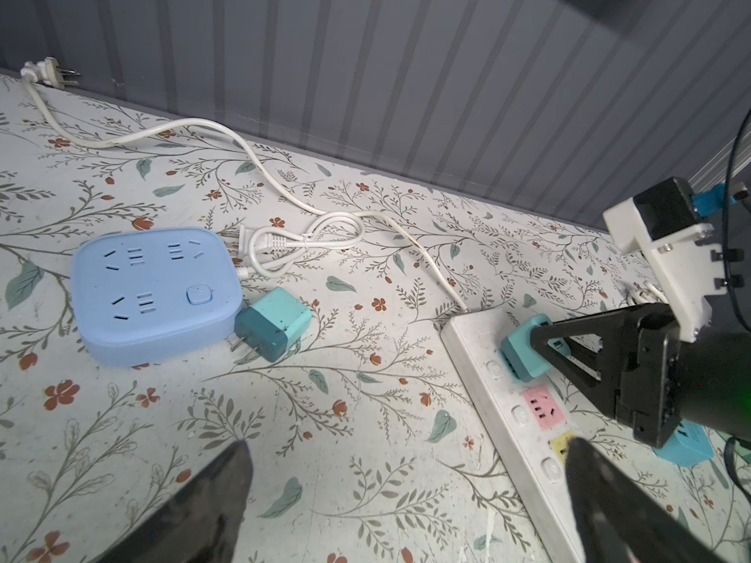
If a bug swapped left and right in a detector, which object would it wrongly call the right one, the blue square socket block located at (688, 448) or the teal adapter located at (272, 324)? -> the teal adapter
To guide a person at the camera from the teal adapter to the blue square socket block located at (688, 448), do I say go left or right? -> right
